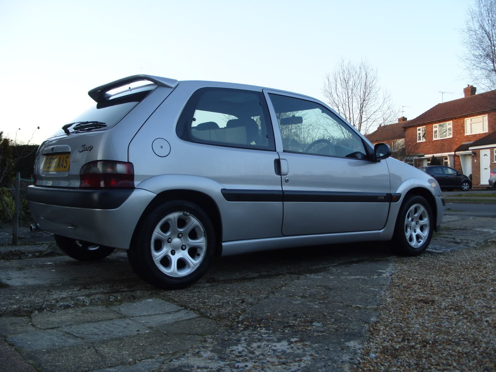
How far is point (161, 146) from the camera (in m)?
2.89
